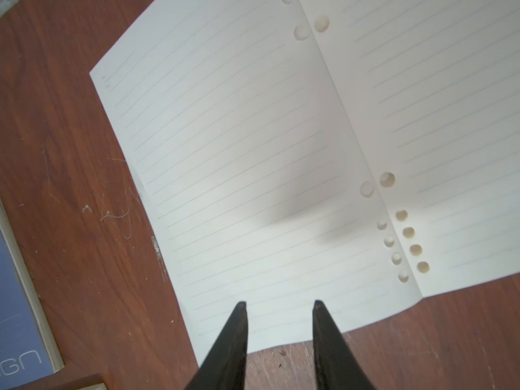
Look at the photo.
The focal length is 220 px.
Which way does the page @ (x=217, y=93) slide in the picture if it's pulled away from the notebook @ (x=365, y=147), left or right?

left

Which direction, as seen by the camera, would carry the notebook away from the page rather than toward it: left or right?

right

